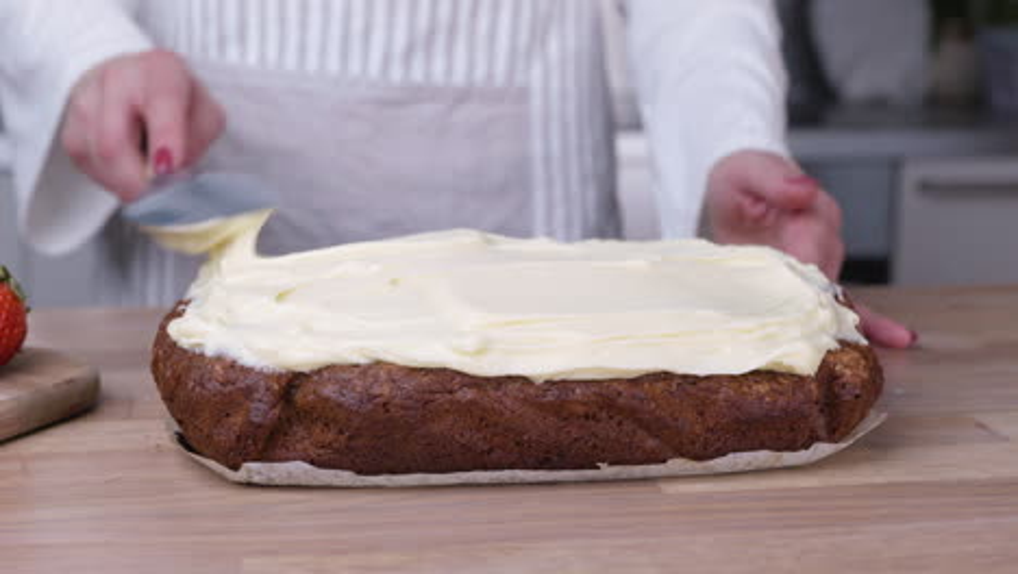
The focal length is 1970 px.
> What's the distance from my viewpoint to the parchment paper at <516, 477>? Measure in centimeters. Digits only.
80.6
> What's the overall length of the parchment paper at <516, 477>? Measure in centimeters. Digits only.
28.8
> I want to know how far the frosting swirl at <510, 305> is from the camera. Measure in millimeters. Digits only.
831
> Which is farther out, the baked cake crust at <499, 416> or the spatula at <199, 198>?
spatula
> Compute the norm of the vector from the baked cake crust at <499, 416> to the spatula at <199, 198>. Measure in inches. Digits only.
9.7
